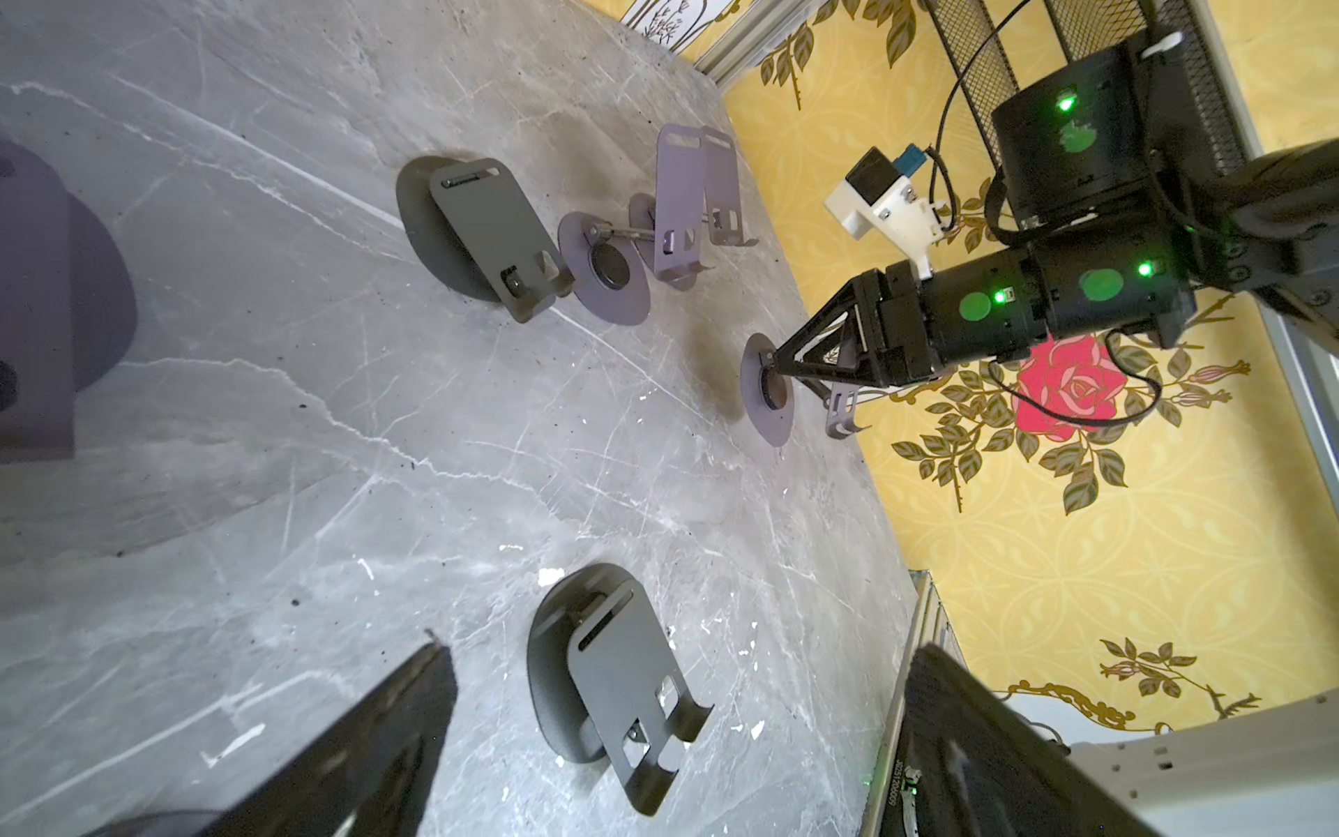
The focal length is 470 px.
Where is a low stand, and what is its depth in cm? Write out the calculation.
Position in the image: (611, 695)
Edges: (542, 733), (675, 659)
Span in the image = √((675 − 542)² + (733 − 659)²) = 152 px
Actual span ≈ 7.4 cm
Distance from the camera = focal length × actual span ÷ span in the image = 470 × 7.4 ÷ 152 = 22.9 cm
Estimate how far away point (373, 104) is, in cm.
24.2
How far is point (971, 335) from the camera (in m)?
0.243
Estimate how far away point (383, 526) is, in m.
0.189
